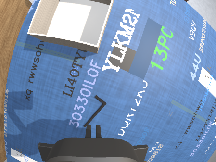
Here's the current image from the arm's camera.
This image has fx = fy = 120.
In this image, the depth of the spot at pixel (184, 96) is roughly 22 centimeters.
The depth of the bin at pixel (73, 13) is 18 centimeters.
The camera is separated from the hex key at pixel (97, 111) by 20 centimeters.
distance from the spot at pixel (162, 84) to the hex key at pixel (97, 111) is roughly 14 centimeters
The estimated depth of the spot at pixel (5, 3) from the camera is 29 centimeters.
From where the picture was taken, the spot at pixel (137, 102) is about 21 centimeters away.
